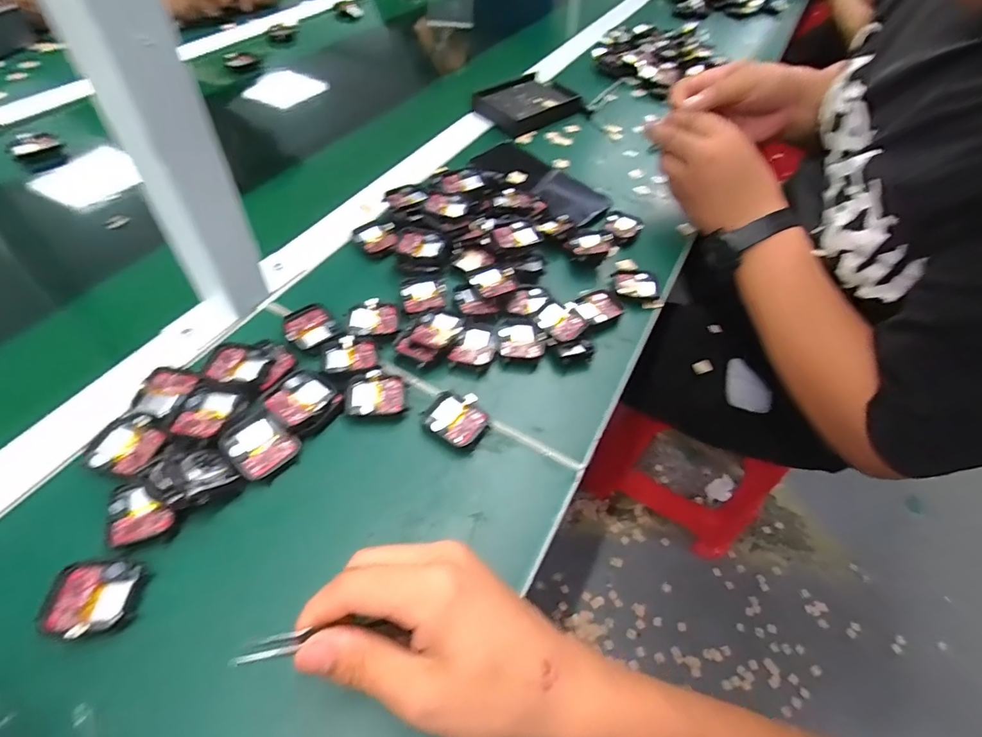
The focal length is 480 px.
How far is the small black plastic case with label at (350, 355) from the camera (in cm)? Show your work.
Opposite edges: (322, 355), (378, 355)
Actual size ≈ 4.4 cm
Size in the image = 378 − 322 = 56 px
Distance = focal length × actual size / size in the image = 480 × 4.4 / 56 = 37.7 cm
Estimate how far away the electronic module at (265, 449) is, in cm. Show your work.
Opposite edges: (234, 466), (283, 426)
Actual size ≈ 4.3 cm
Size in the image = √((283 − 234)² + (466 − 426)²) = 63 px
Distance = focal length × actual size / size in the image = 480 × 4.3 / 63 = 32.8 cm
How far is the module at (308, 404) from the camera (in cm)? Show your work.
Opposite edges: (283, 381), (328, 424)
Actual size ≈ 4.5 cm
Size in the image = √((328 − 283)² + (424 − 381)²) = 62 px
Distance = focal length × actual size / size in the image = 480 × 4.5 / 62 = 34.8 cm
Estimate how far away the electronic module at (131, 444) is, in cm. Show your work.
Opposite edges: (99, 471), (154, 418)
Actual size ≈ 5.1 cm
Size in the image = √((154 − 99)² + (471 − 418)²) = 76 px
Distance = focal length × actual size / size in the image = 480 × 5.1 / 76 = 32.2 cm
